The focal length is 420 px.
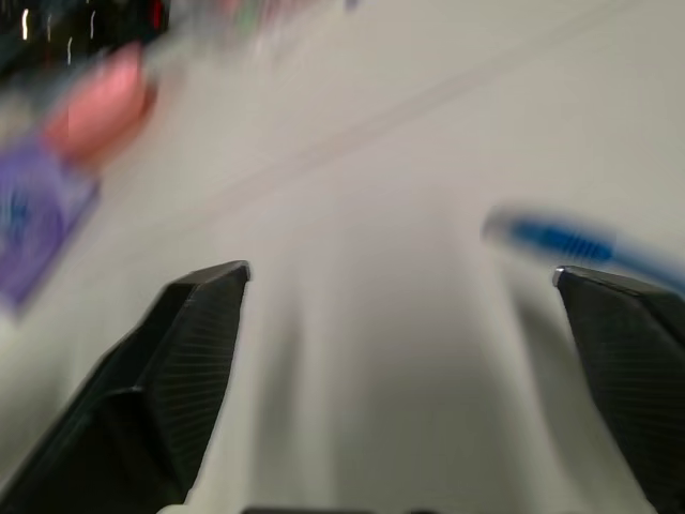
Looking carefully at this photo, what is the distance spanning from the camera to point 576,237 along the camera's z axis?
0.131 metres

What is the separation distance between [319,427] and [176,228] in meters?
0.162

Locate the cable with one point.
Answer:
[562, 241]

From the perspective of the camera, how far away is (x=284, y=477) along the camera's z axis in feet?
0.438

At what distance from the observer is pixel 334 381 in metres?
0.146

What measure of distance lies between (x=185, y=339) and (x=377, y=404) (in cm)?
8.3

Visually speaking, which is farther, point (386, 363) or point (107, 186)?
point (107, 186)

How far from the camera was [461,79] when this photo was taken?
212 millimetres

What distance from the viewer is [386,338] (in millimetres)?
147

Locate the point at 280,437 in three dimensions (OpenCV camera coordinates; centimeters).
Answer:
(-1.9, 6.1, 14.2)

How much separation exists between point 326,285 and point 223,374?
0.090m

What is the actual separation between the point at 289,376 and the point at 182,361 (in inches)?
3.58

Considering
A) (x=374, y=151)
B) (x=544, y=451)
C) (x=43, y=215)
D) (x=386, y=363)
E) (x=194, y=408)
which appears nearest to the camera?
(x=194, y=408)

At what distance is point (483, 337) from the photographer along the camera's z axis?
0.132m

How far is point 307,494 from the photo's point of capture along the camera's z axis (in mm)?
127

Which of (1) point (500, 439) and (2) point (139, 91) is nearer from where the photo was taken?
(1) point (500, 439)

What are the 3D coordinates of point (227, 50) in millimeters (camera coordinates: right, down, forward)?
(-95, -179, 364)

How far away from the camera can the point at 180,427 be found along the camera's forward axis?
67 mm
